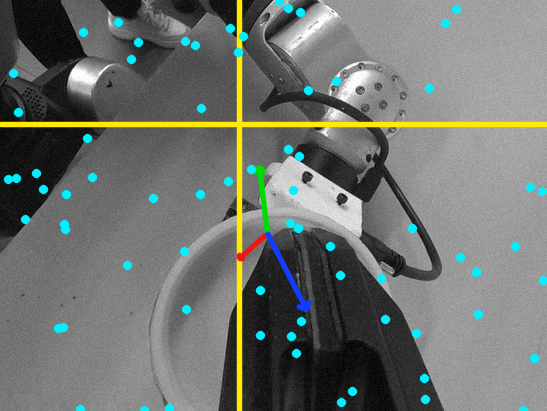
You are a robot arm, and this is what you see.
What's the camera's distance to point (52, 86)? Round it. About 14 inches.
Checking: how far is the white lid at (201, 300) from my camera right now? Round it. About 4 inches.
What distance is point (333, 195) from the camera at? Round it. About 7 inches.
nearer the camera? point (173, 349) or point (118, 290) Point (173, 349).
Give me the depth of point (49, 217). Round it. About 9 inches.
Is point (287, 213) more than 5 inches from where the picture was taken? No.
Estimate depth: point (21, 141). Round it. About 12 inches.
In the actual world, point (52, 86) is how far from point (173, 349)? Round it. About 16 inches.
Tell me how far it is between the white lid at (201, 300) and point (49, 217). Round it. About 8 inches.
